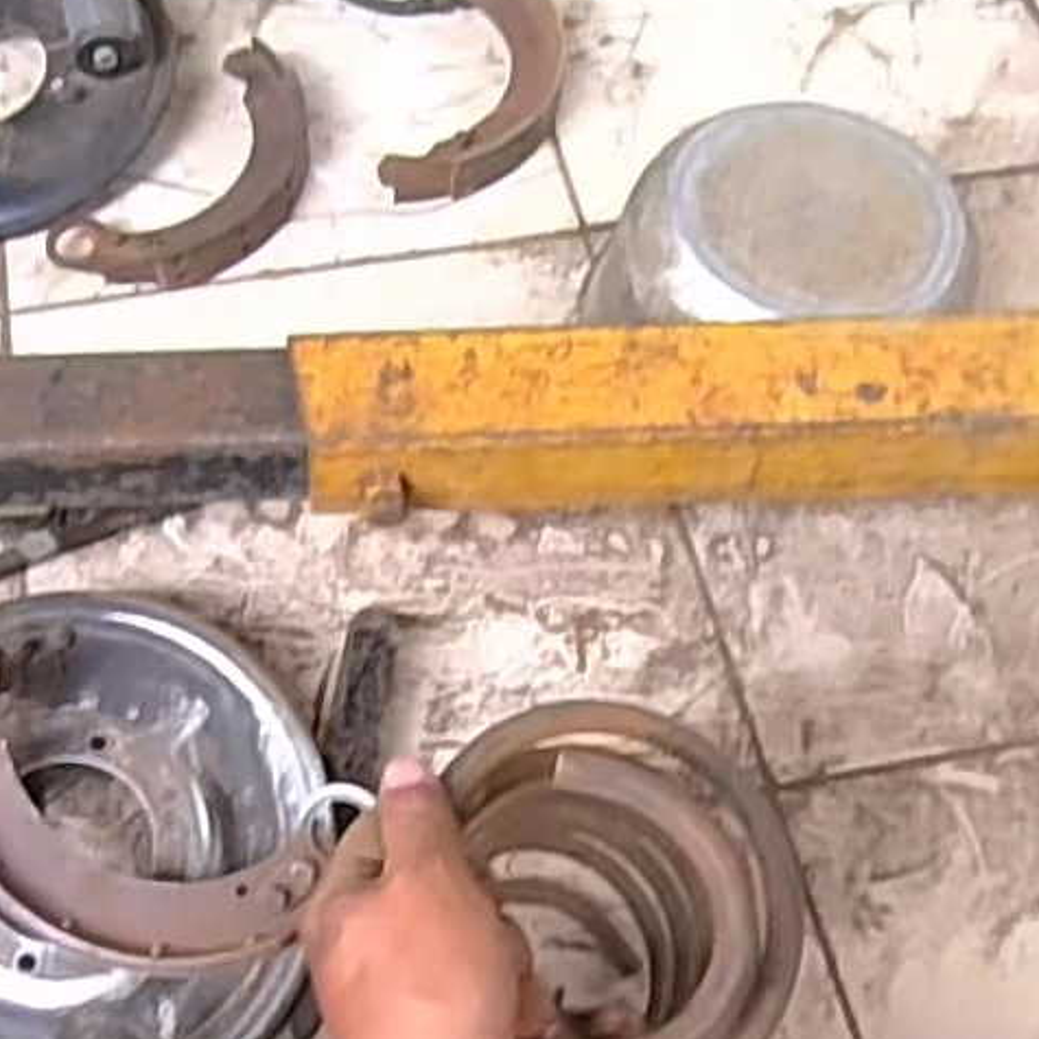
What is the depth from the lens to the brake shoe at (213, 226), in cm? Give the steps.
Opposite edges: (274, 53), (61, 268)
Physical span parallel to the image plane: about 21.5 cm
Span in the image = sqrt((274 - 61)^2 + (268 - 53)^2) = 303 px
Focal length: about 1350 px
Distance from the camera = focal length * physical span / span in the image = 1350 * 21.5 / 303 = 95.8 cm
